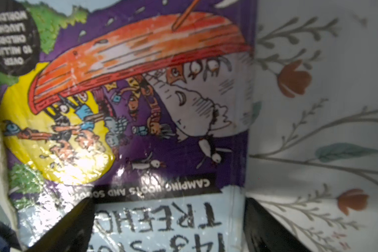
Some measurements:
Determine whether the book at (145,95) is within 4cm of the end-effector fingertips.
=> Nope.
